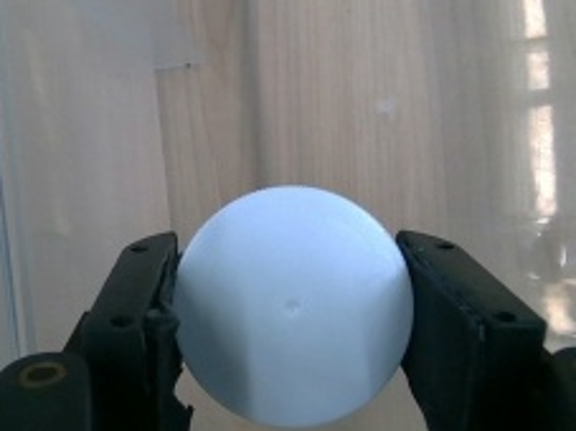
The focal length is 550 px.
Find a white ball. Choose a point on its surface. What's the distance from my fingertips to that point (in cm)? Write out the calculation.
Where the fingertips would meet: pixel (283, 268), depth ≈ 11.2 cm
White ball: pixel (290, 292), depth ≈ 8.8 cm
Forward = object depth - fingertip depth = 8.8 - 11.2 = -2.4 cm
Right of the fingertips ≈ -0.1 cm
Down from the fingertips ≈ 0.3 cm
Distance = √(forward² + right² + down²) = √((-2.4)² + (-0.1)² + 0.3²) = 2.4 cm
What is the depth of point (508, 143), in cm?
16.1
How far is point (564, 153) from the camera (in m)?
0.160
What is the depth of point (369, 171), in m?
0.166
